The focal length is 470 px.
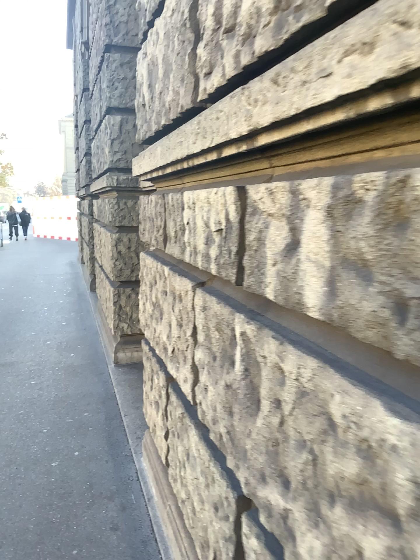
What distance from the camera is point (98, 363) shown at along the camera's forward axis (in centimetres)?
445

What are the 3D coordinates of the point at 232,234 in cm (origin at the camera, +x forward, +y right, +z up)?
(117, 6, 10)

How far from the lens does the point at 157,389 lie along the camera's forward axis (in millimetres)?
2201

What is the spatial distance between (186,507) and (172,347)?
592 millimetres

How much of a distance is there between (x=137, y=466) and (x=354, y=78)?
2589 mm

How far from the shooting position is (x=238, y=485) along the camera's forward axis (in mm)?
1175

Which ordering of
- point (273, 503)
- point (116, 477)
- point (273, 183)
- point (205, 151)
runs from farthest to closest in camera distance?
point (116, 477)
point (205, 151)
point (273, 503)
point (273, 183)

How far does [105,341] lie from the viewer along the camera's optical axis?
16.3ft

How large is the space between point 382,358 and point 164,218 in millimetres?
1308

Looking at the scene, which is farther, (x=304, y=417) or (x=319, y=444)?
(x=304, y=417)

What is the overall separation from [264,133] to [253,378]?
537 millimetres

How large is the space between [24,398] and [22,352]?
1.18m

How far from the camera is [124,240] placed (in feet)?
14.0

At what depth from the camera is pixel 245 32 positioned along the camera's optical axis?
3.48 ft

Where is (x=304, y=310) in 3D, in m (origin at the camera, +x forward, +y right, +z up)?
(0.85, 0.17, -0.07)

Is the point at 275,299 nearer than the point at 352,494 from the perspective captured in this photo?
No

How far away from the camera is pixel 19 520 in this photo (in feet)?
7.47

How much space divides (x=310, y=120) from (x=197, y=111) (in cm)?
64

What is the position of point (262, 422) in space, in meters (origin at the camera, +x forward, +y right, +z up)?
(1.02, 0.12, -0.33)

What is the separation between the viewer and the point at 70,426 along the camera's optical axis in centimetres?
321

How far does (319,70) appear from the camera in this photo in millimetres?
701

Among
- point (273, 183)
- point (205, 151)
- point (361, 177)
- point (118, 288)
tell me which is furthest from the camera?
point (118, 288)

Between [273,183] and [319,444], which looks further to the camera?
[273,183]
